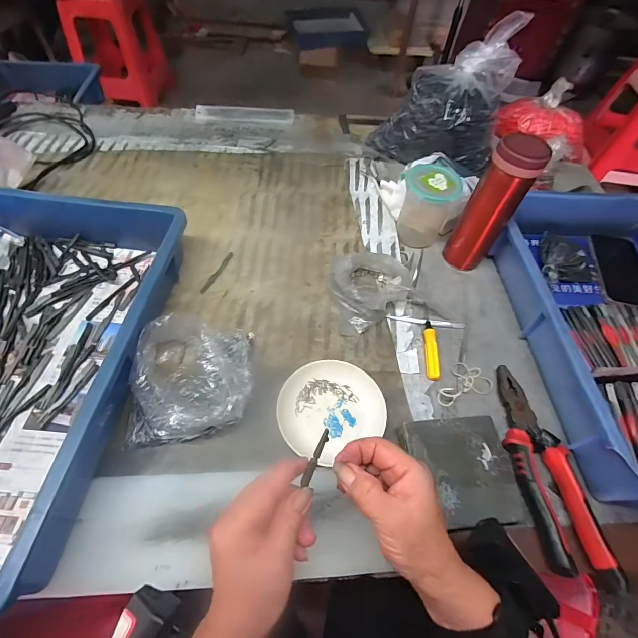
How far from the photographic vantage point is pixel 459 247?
21.63 inches

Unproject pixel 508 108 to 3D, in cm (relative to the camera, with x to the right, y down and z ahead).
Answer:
(39.1, -43.5, 75.3)

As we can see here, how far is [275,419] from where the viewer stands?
1.297 ft

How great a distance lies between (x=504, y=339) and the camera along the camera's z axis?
1.646 feet

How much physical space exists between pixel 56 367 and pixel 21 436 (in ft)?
0.26

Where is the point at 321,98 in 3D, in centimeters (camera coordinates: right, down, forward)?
(1.8, -137.5, 226.1)

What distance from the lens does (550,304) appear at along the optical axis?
0.44 meters

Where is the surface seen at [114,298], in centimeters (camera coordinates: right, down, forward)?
(-26.9, -2.7, 47.0)

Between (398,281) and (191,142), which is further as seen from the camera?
(191,142)

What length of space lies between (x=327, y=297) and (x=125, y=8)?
181.2 cm

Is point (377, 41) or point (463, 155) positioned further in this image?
point (377, 41)

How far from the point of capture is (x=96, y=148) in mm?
648

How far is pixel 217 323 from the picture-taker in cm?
46.8

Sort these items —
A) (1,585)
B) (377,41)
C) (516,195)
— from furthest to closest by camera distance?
1. (377,41)
2. (516,195)
3. (1,585)

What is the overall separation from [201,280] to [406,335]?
0.29 metres

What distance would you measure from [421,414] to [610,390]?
20.3 cm

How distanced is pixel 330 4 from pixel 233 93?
0.91 m

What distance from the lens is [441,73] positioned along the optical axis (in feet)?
2.06

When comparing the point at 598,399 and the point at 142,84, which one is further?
the point at 142,84

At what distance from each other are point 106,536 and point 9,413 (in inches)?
6.82

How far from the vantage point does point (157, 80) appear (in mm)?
1736

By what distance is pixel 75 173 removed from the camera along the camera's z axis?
0.61m

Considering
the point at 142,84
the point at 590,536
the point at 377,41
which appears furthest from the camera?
the point at 377,41
